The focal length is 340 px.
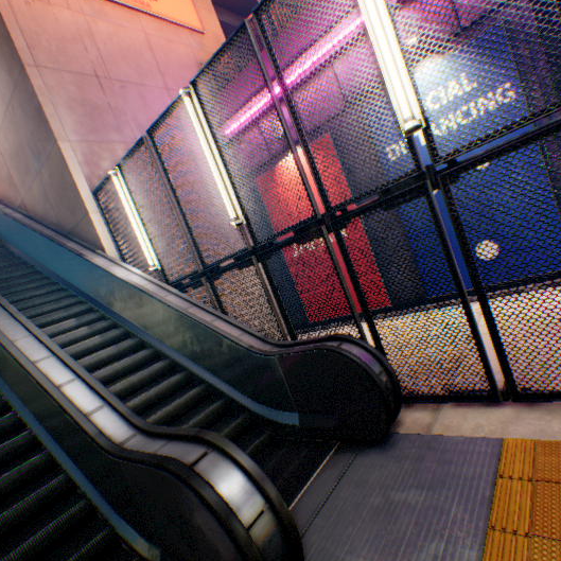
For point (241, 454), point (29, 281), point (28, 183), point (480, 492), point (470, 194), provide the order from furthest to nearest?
1. point (28, 183)
2. point (29, 281)
3. point (470, 194)
4. point (480, 492)
5. point (241, 454)

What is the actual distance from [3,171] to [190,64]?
5.77 m

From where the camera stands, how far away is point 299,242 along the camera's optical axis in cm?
448

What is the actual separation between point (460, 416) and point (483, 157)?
101 inches

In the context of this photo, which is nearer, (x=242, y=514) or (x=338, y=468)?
(x=242, y=514)

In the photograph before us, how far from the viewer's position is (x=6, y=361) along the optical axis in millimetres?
4165

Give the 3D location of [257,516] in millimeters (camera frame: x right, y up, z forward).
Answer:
(-142, -1505, 2120)

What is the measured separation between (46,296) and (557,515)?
27.4ft

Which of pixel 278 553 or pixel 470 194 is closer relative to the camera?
pixel 278 553

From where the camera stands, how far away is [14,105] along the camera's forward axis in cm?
779

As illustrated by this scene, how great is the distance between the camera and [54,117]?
7121mm

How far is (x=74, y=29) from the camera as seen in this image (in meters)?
7.91

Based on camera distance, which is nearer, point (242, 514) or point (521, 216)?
point (242, 514)

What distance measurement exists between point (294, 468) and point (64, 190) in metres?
7.25

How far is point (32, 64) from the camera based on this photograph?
23.2ft

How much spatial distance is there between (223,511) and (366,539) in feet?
4.18

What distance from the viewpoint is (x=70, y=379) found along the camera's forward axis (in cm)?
371

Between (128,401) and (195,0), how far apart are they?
1212 cm

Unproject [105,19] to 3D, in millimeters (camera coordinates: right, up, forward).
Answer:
(-4126, 6189, 8530)

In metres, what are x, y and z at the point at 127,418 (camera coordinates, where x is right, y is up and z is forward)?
(-1.42, -1.30, 3.24)

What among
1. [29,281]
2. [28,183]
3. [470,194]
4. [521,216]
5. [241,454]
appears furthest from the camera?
[28,183]

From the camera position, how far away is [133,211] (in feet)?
21.1

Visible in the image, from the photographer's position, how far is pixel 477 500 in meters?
2.43
